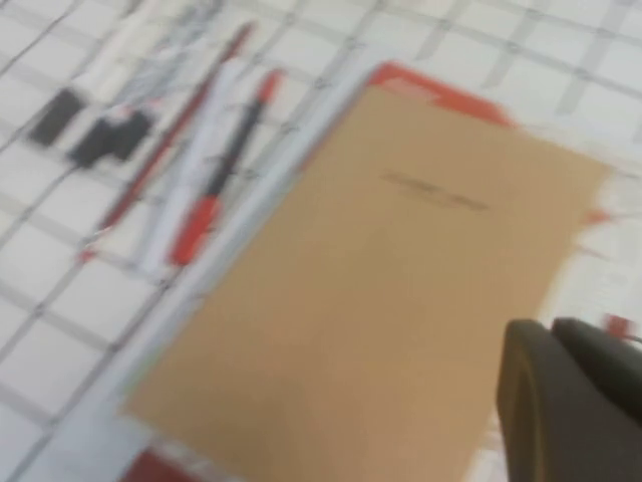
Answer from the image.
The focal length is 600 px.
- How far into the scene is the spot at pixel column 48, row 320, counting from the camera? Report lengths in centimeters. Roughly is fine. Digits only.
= 31
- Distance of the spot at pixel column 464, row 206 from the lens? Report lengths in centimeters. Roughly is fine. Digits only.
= 32
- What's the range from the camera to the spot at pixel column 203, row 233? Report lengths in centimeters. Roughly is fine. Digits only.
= 33
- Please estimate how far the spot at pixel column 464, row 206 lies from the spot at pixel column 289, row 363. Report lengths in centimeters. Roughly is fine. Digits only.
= 12
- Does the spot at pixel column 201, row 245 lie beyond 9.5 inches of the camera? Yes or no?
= yes
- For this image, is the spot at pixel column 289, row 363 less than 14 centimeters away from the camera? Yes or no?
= no
